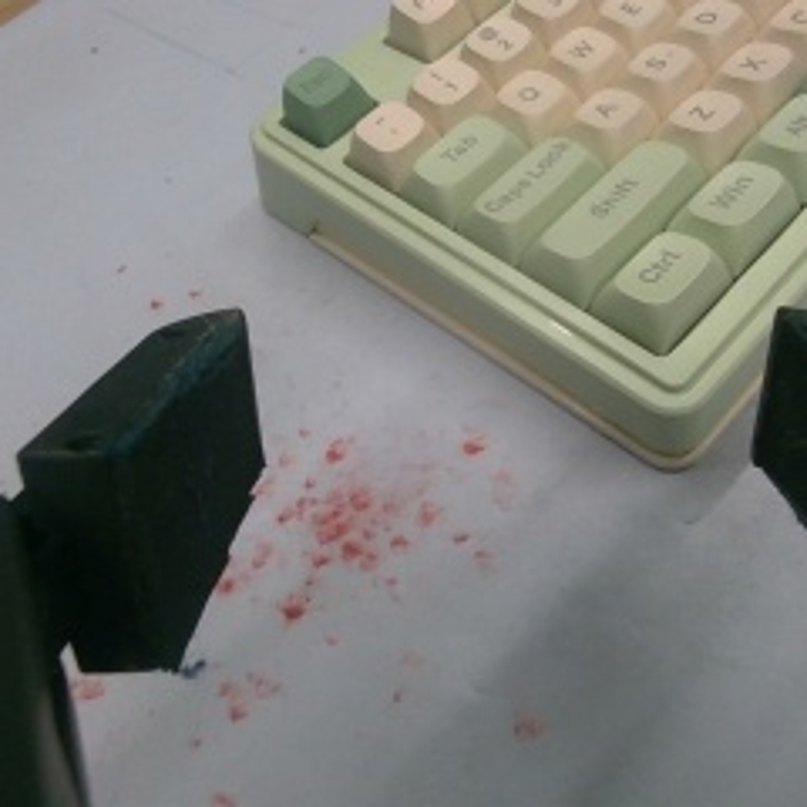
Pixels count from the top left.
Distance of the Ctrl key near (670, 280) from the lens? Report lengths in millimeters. 136 millimeters
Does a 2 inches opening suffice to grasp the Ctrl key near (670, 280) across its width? yes
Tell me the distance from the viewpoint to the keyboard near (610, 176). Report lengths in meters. 0.153 meters
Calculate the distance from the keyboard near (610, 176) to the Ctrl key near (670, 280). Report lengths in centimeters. 3.2 centimeters
